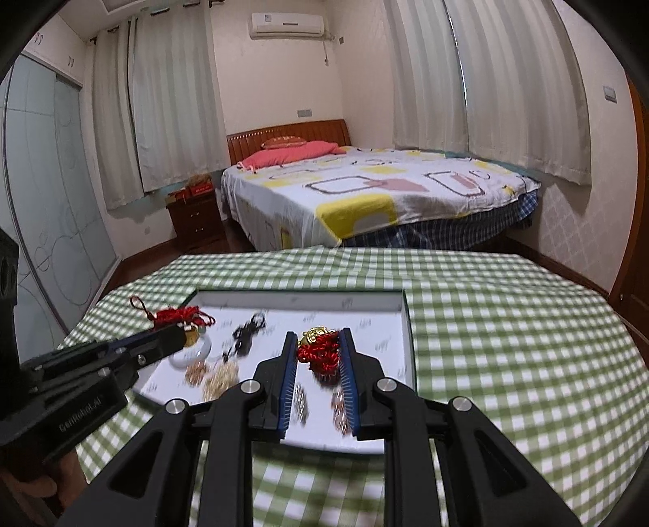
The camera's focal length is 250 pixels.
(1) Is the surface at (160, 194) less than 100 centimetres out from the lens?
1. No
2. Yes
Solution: 1
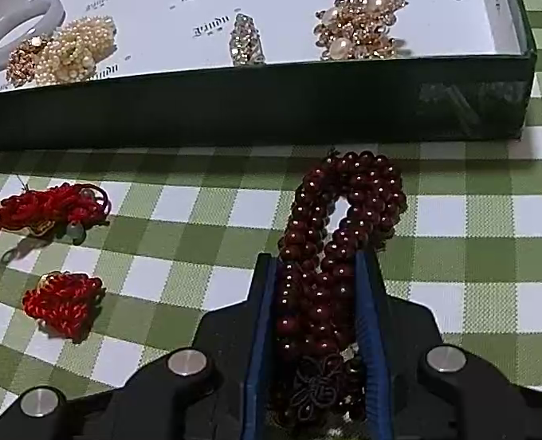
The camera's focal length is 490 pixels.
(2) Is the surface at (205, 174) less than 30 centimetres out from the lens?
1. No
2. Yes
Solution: 2
